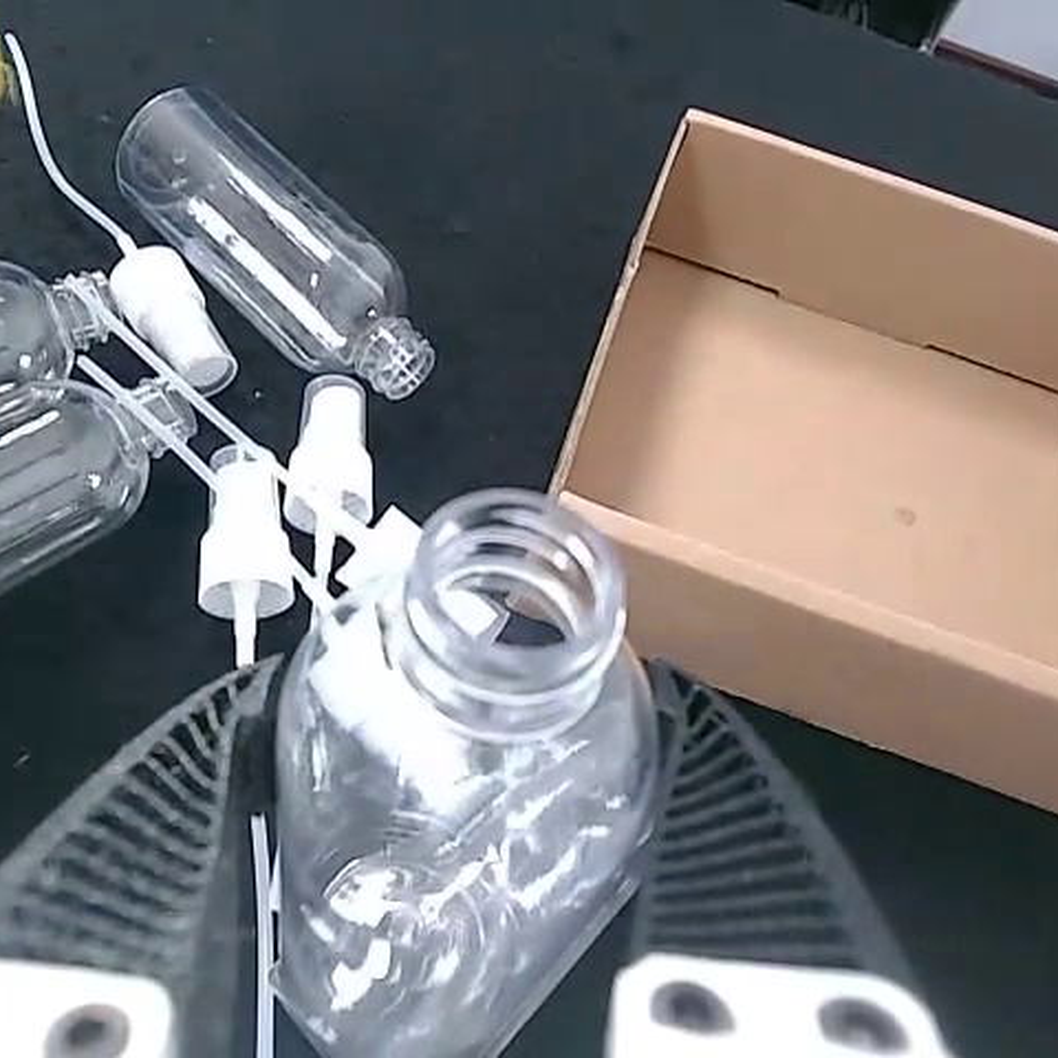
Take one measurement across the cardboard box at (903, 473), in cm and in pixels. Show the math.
Physical size ≈ 14.6 cm
Edges: (817, 721), (995, 211)
Size in the image = √((995 - 817)² + (721 - 211)²) = 540 px
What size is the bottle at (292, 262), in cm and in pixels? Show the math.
Physical size ≈ 11.2 cm
Edges: (136, 114), (420, 382)
Size in the image = √((420 - 136)² + (382 - 114)²) = 390 px
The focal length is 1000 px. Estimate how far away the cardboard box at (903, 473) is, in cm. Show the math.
Distance from the camera = focal length · physical size / size in the image = 1000 · 14.6 / 540 = 27.0 cm
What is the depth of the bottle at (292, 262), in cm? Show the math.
Distance from the camera = focal length · physical size / size in the image = 1000 · 11.2 / 390 = 28.7 cm
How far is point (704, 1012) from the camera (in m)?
0.076
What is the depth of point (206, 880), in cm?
9.5
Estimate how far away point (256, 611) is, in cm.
23.8
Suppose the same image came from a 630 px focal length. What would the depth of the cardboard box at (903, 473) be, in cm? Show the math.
Distance from the camera = focal length · physical size / size in the image = 630 · 14.6 / 540 = 17.0 cm
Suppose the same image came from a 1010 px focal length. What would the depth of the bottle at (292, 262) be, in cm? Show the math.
Distance from the camera = focal length · physical size / size in the image = 1010 · 11.2 / 390 = 29.0 cm
